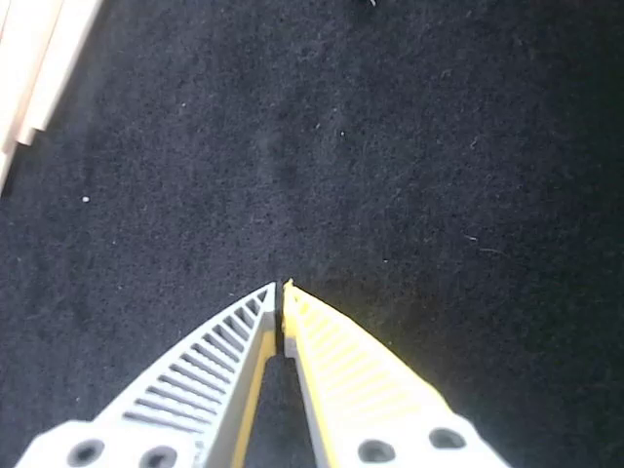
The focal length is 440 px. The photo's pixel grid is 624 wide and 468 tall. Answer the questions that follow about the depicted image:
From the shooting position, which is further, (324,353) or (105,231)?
(105,231)

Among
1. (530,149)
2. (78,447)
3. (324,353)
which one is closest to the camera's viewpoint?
(78,447)

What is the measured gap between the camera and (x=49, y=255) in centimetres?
15.3

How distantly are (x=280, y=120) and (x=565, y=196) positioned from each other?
0.090 metres

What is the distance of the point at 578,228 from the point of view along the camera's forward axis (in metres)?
0.130

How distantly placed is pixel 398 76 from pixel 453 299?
0.071 meters

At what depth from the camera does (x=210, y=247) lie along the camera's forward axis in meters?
0.145

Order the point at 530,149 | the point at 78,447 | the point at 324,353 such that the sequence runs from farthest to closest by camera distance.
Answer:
the point at 530,149
the point at 324,353
the point at 78,447

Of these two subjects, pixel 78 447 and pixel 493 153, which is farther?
pixel 493 153

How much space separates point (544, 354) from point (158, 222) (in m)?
0.126

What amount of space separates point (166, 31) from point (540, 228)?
137 millimetres

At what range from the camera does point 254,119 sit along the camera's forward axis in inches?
5.75

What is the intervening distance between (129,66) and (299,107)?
62 mm

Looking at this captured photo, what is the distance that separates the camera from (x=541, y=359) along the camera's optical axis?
129mm

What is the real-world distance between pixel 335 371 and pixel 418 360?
0.159 feet

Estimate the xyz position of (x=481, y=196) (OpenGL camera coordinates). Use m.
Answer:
(0.054, 0.010, -0.134)

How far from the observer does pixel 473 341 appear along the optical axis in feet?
0.432

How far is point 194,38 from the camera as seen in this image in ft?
0.497

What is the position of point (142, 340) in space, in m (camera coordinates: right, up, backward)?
(-0.052, -0.037, -0.146)

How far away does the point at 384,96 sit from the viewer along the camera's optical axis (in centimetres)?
14.1

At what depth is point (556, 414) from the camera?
0.418 ft

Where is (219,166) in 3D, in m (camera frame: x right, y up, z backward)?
(-0.027, 0.021, -0.147)
